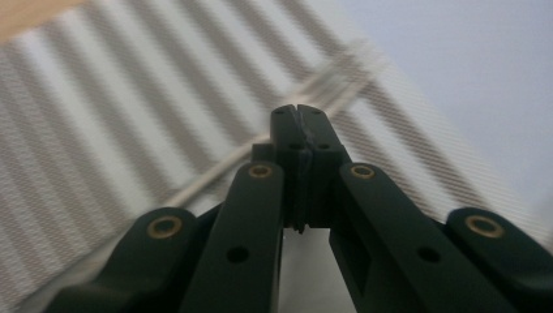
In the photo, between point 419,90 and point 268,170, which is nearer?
point 268,170

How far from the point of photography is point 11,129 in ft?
0.439

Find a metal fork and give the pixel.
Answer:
(352, 69)

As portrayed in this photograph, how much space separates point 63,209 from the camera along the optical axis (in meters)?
0.126

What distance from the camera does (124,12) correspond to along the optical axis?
5.97 inches

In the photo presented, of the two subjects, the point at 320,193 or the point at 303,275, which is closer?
the point at 320,193

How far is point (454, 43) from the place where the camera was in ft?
0.518

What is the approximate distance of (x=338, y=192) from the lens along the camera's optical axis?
0.263 feet

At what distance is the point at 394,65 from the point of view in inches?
6.00

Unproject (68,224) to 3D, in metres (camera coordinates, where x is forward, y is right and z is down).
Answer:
(0.124, -0.092, 0.030)

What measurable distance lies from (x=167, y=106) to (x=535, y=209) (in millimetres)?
187

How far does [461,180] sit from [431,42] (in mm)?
78

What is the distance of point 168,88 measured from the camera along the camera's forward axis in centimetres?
14.3

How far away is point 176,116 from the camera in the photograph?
13.9 cm

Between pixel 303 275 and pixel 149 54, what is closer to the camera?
pixel 303 275

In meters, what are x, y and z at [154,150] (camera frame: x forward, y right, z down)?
(0.135, -0.058, -0.003)

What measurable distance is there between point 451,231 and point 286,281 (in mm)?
79

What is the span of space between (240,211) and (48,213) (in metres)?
0.113
